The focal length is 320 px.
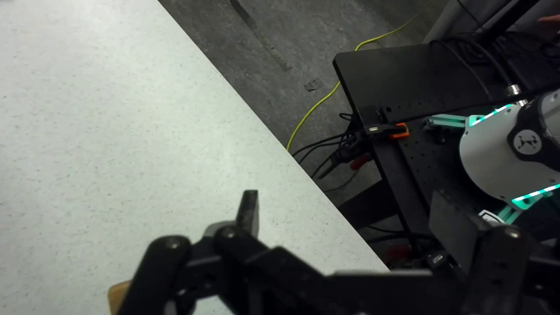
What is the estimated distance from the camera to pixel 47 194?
32.2 cm

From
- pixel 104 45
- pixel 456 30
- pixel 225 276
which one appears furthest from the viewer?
pixel 456 30

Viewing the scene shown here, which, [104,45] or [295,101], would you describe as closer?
[104,45]

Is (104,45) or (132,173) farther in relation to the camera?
(104,45)

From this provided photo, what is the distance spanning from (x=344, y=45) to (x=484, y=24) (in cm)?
106.1

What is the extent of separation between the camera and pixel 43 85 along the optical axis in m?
0.363

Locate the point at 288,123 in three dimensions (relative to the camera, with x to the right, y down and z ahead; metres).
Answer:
(0.036, -0.159, 1.478)

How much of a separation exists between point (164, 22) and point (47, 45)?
0.462ft

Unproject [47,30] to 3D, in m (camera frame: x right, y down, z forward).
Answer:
(-0.283, -0.155, 0.391)

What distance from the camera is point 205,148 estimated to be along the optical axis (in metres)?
0.381

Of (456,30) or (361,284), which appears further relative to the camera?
(456,30)

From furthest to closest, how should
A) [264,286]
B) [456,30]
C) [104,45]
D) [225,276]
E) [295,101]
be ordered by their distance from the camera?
[295,101] → [456,30] → [104,45] → [225,276] → [264,286]

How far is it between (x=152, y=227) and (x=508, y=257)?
0.316 meters

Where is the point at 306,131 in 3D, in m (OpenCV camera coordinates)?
(0.119, -0.122, 1.490)

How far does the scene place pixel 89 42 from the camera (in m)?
0.397

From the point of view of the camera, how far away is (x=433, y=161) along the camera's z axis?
1.939ft

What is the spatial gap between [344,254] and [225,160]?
17.6 cm

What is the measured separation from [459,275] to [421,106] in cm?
31.7

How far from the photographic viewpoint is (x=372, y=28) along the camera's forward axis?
6.100ft

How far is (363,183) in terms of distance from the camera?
4.834 feet

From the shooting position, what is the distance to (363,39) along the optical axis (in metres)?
1.807

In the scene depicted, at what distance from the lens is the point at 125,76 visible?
0.392 metres

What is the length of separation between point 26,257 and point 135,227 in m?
0.094
